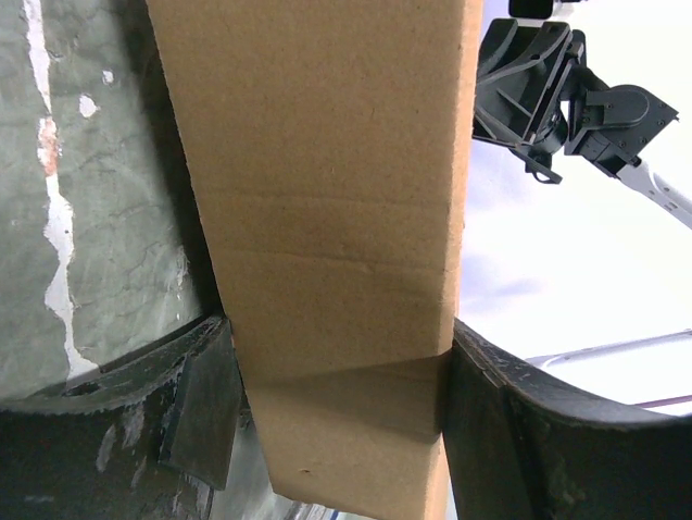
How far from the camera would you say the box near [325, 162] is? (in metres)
I'd estimate 0.092 m.
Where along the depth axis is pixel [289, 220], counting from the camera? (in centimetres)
About 10.1 cm.
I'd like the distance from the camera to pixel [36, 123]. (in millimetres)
Around 76 mm.
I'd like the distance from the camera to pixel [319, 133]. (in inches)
3.5 in.
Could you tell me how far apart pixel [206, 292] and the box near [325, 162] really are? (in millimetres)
About 64 mm.
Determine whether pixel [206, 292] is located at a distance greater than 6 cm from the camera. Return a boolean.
true
